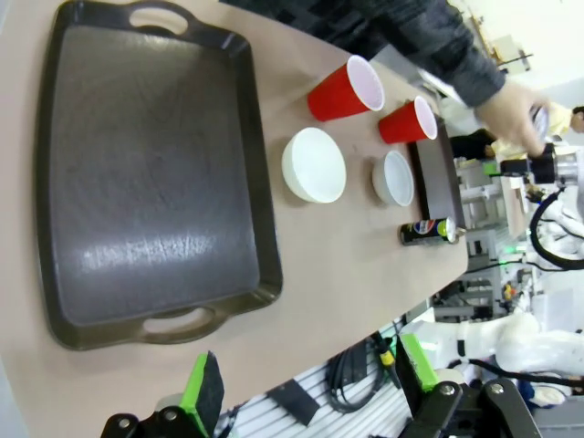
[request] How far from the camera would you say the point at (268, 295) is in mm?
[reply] around 426 mm
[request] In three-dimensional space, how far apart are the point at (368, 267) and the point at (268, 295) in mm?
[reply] around 246 mm
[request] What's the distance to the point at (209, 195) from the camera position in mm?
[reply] around 403 mm
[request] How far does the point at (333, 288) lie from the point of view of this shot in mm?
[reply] around 531 mm
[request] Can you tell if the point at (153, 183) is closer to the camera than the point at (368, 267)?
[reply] yes
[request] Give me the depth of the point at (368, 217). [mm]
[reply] around 616 mm
